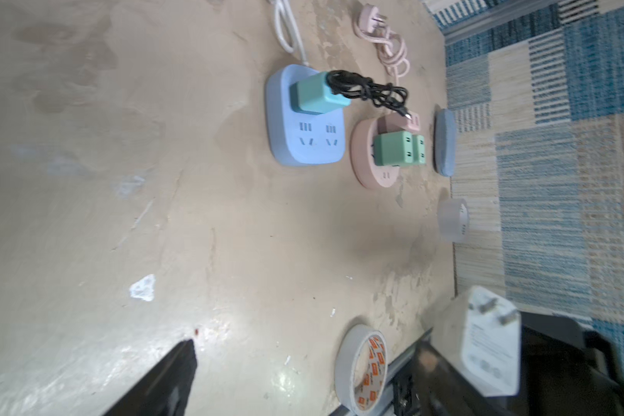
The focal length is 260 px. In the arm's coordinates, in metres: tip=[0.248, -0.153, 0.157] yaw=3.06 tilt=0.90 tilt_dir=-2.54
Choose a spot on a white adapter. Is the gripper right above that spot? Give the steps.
White adapter: pixel (475, 336)
Going straight down, the gripper lands at: (166, 256)
Offset right in the image ≈ 0.127 m
Offset up in the image ≈ -0.040 m
Image right, in the arm's axes = (cos(yaw), sin(yaw)) = (cos(3.06), sin(3.06)) = (-0.997, 0.082)
Image up, in the arm's axes = (-sin(yaw), cos(yaw)) = (-0.082, -0.997)
Move = offset right × image right + offset up × image up = 0.127 × (-0.997, 0.082) + (-0.040) × (-0.082, -0.997) = (-0.123, 0.050) m
New position = tip + move = (0.248, -0.153) + (-0.123, 0.050) = (0.125, -0.103) m
Length of the move = √((-0.123)² + 0.050²) = 0.133 m
Lined up (within 0.02 m)? 0.133 ≥ 0.02, so no
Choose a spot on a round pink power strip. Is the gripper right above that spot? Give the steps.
Round pink power strip: pixel (374, 177)
Going straight down, the gripper lands at: (166, 256)
Offset right in the image ≈ 0.262 m
Offset up in the image ≈ 0.065 m
Image right, in the arm's axes = (cos(yaw), sin(yaw)) = (cos(3.06), sin(3.06)) = (-0.997, 0.082)
Image up, in the arm's axes = (-sin(yaw), cos(yaw)) = (-0.082, -0.997)
Move = offset right × image right + offset up × image up = 0.262 × (-0.997, 0.082) + 0.065 × (-0.082, -0.997) = (-0.267, -0.043) m
New position = tip + move = (0.248, -0.153) + (-0.267, -0.043) = (-0.019, -0.196) m
Length of the move = √((-0.267)² + (-0.043)²) = 0.270 m
Lined up (within 0.02 m)? 0.270 ≥ 0.02, so no
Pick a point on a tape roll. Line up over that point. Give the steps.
Tape roll: pixel (367, 386)
Going straight down, the gripper lands at: (166, 256)
Offset right in the image ≈ 0.259 m
Offset up in the image ≈ -0.208 m
Image right, in the arm's axes = (cos(yaw), sin(yaw)) = (cos(3.06), sin(3.06)) = (-0.997, 0.082)
Image up, in the arm's axes = (-sin(yaw), cos(yaw)) = (-0.082, -0.997)
Move = offset right × image right + offset up × image up = 0.259 × (-0.997, 0.082) + (-0.208) × (-0.082, -0.997) = (-0.241, 0.229) m
New position = tip + move = (0.248, -0.153) + (-0.241, 0.229) = (0.007, 0.076) m
Length of the move = √((-0.241)² + 0.229²) = 0.332 m
Lined up already (within 0.02 m)? 0.332 ≥ 0.02, so no
